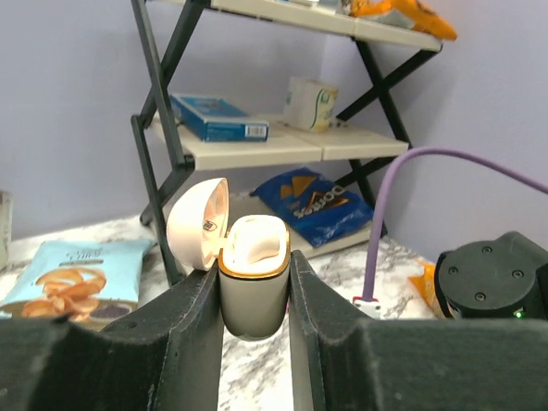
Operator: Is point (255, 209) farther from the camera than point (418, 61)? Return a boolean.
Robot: True
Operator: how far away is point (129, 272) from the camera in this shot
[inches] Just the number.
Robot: 21.2
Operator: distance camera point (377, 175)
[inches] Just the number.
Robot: 35.5
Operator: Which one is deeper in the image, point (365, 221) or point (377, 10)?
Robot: point (365, 221)
